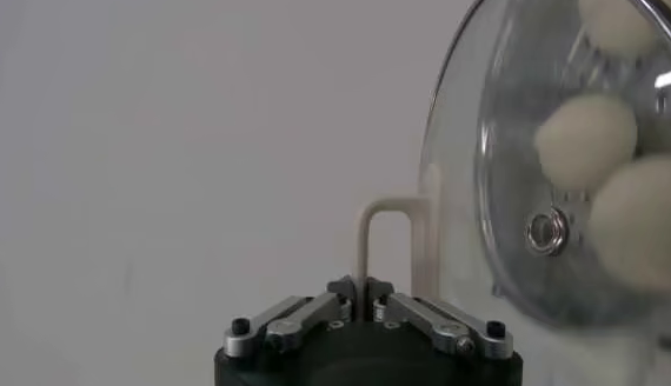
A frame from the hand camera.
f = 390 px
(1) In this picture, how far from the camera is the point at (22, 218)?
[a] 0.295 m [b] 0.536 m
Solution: [b]
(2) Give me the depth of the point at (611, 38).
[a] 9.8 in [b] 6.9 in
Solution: [a]
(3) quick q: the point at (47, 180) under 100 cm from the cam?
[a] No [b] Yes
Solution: [b]
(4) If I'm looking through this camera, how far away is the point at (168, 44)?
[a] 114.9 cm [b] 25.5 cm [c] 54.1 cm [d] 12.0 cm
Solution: [c]
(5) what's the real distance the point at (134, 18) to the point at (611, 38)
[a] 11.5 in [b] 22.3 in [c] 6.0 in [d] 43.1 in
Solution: [b]
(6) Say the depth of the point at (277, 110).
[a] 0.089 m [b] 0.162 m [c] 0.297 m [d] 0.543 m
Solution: [d]
